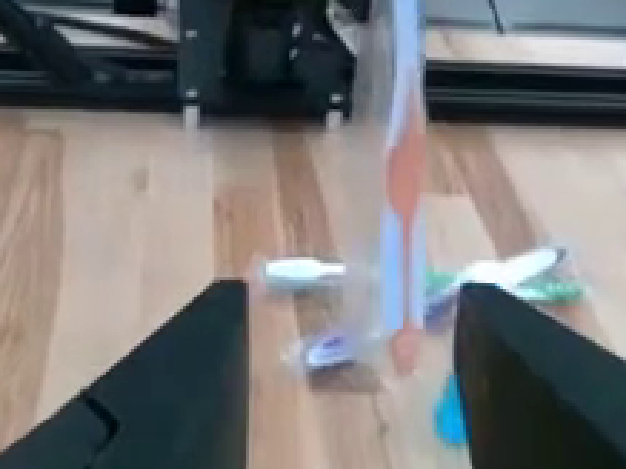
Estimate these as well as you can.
The camera is separated from the surface at (278, 318) by 51.9 centimeters.
From where the picture was taken, the surface at (101, 173) is about 61.9 centimeters away.
The camera's distance to the surface at (55, 58) comes out to 67.0 centimeters.
The 3D distance between the surface at (95, 356) and the surface at (270, 47) comes to 30.0 centimeters.
The distance between the lens and the surface at (95, 356) is 47.8 centimeters.
Seen from the camera, of the surface at (270, 47) and the surface at (132, 410) the further one is the surface at (270, 47).
Going straight from the surface at (132, 410) to the surface at (101, 173) covers 56.3 centimeters.
